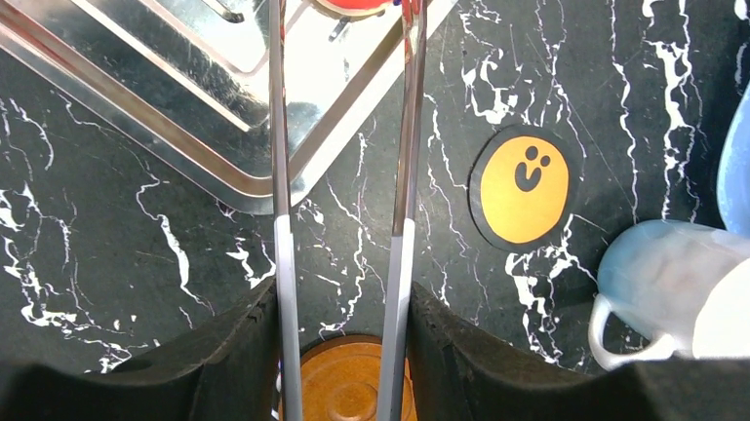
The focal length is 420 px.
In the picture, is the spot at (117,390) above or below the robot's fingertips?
below
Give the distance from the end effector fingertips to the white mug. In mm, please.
229 mm
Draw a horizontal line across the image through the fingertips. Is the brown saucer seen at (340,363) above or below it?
below
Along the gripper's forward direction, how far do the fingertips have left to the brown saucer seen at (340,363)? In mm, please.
41 mm
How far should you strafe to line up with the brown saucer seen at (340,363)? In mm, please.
4 mm left
